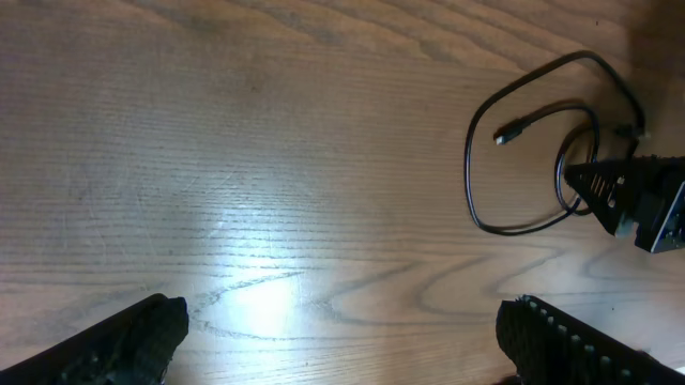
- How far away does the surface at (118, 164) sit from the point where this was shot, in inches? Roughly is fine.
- 9 inches.
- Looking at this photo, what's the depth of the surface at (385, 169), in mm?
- 285 millimetres.
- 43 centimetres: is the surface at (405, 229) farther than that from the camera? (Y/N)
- N.
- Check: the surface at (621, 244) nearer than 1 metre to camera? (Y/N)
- Y.
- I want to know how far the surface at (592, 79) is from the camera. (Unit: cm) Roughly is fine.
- 32 centimetres.
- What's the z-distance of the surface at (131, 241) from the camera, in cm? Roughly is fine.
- 24 centimetres.
